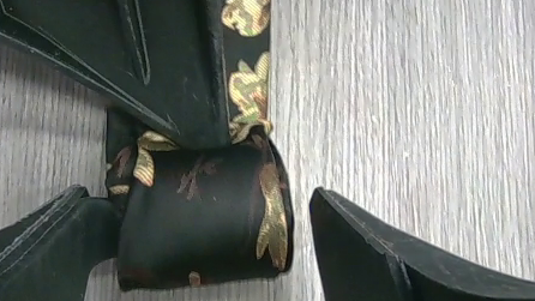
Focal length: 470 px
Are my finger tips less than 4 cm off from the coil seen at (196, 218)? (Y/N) Y
